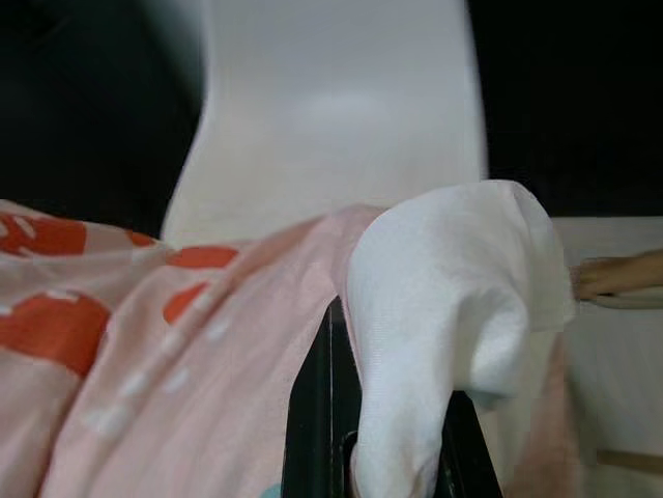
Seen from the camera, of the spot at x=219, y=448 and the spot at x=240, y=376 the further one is the spot at x=240, y=376.
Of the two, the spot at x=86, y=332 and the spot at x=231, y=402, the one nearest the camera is the spot at x=231, y=402.
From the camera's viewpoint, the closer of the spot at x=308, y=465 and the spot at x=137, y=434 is the spot at x=308, y=465.
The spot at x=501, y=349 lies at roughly 7.2 cm from the camera.
